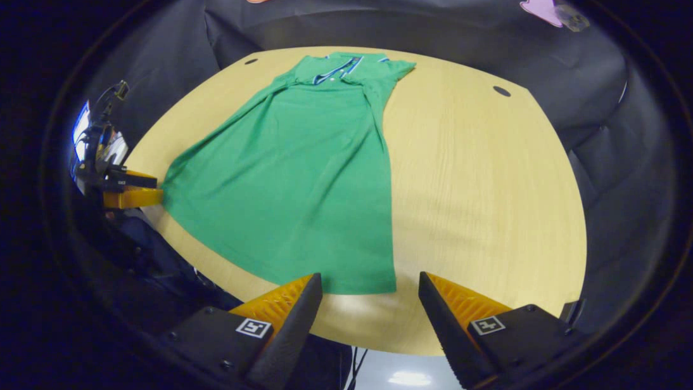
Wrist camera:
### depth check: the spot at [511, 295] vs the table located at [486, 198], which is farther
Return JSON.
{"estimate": "table located at [486, 198]"}

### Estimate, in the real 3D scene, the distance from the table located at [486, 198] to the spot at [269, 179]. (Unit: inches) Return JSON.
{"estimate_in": 10.5}

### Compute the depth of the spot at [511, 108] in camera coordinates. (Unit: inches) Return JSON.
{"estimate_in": 12.1}

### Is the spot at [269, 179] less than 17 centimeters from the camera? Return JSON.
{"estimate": false}

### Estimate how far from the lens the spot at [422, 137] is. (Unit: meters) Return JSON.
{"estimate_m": 0.260}

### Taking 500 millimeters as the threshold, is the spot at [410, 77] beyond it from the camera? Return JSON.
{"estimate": false}

